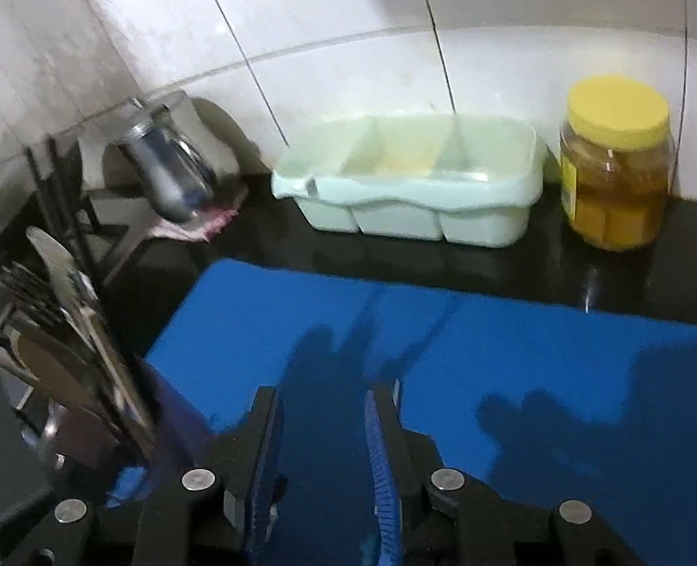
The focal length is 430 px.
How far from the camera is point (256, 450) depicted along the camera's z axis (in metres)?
0.09

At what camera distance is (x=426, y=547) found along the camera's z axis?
64 millimetres

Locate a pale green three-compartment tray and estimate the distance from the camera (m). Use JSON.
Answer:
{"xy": [415, 199], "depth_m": 0.306}

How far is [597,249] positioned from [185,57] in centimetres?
45.5

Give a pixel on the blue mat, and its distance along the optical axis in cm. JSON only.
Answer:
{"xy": [602, 413], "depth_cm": 21.1}

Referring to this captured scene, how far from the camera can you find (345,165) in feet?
1.11

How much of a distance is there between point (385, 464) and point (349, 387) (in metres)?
0.20

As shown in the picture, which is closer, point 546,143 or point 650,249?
point 650,249

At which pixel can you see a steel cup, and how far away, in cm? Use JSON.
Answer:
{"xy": [170, 164], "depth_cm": 41.3}

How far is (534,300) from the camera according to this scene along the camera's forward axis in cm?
28.0

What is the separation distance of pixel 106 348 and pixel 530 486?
0.730 feet

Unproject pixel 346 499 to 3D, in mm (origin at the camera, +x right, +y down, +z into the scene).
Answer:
(0, 129, 230)

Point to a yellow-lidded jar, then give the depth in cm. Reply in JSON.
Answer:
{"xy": [616, 172], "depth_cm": 23.1}

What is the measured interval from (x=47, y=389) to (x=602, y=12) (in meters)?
0.41

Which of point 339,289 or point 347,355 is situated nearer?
point 347,355

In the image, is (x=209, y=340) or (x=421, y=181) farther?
(x=209, y=340)

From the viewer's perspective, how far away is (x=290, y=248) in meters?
0.40

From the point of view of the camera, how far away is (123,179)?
685 mm

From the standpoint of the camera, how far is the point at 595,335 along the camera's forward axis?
24.4cm

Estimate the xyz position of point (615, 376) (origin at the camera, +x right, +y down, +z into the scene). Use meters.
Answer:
(0.166, 0.057, 0.222)

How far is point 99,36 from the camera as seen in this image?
41.9cm
